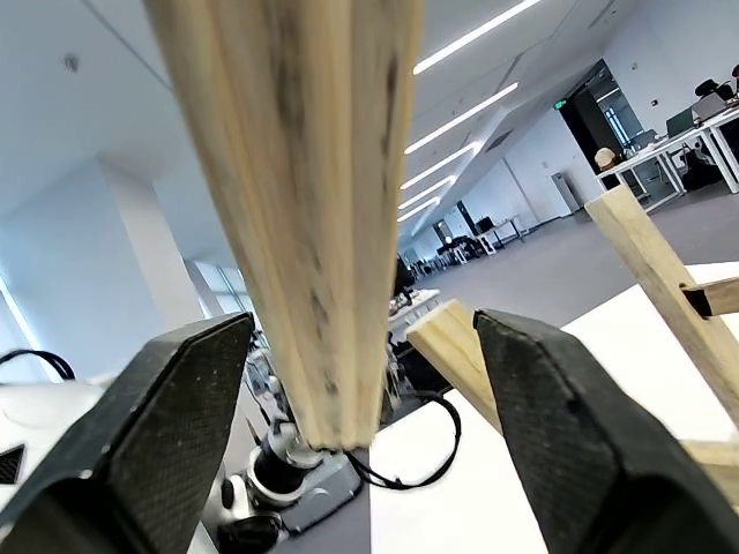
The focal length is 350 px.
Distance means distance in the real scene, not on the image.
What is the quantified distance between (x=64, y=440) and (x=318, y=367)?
62 mm

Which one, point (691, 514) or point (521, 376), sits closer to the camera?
point (691, 514)

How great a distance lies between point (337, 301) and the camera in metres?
0.090

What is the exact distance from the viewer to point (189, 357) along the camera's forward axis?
0.069m

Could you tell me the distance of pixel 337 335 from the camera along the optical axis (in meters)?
0.099

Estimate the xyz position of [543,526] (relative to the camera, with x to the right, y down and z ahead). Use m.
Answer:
(0.035, 0.045, 0.070)

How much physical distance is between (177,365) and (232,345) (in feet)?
0.077

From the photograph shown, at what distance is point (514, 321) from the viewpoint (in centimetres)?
8.1

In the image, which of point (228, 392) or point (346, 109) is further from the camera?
point (228, 392)

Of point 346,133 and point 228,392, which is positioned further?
point 228,392

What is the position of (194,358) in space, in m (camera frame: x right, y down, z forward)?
(-0.034, 0.012, 0.070)

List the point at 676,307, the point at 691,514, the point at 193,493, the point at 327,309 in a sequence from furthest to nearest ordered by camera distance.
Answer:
the point at 676,307
the point at 327,309
the point at 193,493
the point at 691,514

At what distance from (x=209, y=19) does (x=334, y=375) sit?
3.42 inches

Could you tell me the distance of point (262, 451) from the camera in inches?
13.79

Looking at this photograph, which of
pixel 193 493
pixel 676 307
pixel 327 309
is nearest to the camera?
pixel 193 493

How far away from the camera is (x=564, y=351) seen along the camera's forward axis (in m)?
0.065

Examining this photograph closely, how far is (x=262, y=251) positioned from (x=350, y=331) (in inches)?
1.38

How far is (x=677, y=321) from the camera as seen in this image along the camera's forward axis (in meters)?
0.191

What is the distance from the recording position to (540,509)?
0.070m

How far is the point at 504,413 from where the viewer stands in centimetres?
8.3

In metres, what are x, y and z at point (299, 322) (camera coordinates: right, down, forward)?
(-0.017, 0.006, 0.093)

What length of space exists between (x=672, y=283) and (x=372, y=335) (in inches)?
7.32
